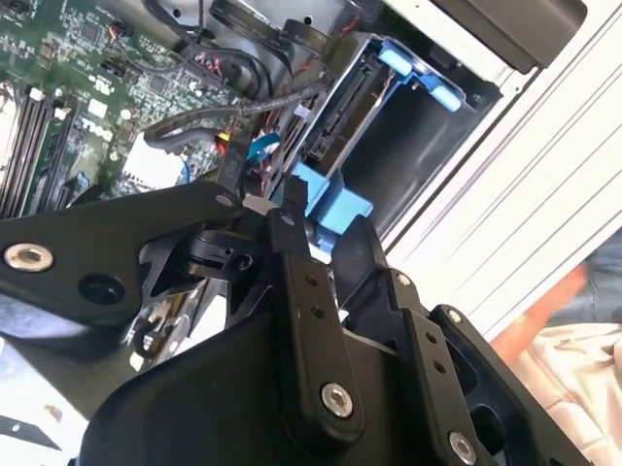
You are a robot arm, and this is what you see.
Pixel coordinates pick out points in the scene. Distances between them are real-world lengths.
Q1. Let me check the distance from the spot at pixel (108, 310) to the spot at pixel (54, 75).
A1. About 328 millimetres apart.

Q2. Now find how far the spot at pixel (431, 175) is from the spot at pixel (383, 238).
A2. I'd say 44 millimetres.

Q3. please estimate depth for the spot at pixel (54, 75)
A3. Its depth is about 307 millimetres.

